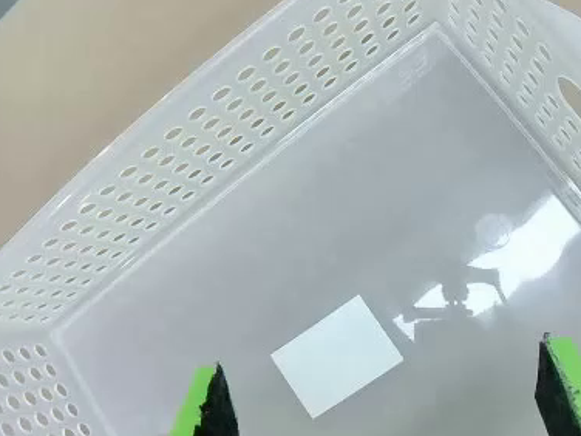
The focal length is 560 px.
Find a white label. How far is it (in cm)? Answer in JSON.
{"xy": [339, 353], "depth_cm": 25.5}
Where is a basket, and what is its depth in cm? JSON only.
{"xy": [331, 44], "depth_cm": 24.0}
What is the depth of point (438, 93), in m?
0.268
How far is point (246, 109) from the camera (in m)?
0.240
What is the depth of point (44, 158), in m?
0.295
